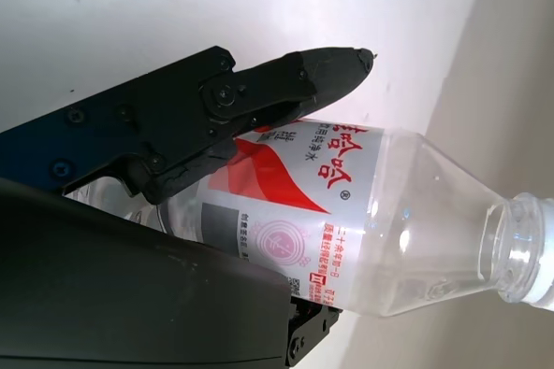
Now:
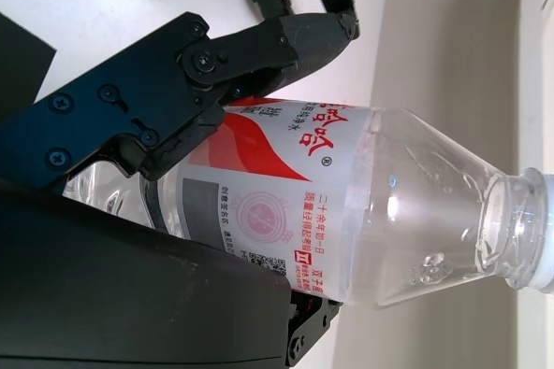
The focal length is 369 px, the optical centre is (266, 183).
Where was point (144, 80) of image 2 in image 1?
moved
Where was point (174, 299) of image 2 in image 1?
on the gripper
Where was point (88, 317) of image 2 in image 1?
on the gripper
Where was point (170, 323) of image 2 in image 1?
on the gripper
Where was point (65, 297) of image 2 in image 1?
on the gripper
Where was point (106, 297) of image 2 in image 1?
on the gripper
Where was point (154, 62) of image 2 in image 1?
moved
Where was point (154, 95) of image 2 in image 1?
moved
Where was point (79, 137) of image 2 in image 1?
on the gripper
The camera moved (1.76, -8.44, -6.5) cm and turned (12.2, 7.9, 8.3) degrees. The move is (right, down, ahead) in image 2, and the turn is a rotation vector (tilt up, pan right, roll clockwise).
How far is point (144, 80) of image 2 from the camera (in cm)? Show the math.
In image 1: it moved, so can't triangulate
Depth by eye ≈ 7.7 cm
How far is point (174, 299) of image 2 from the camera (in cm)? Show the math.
In image 1: it moves with the camera, so can't triangulate
Depth by eye ≈ 6.6 cm
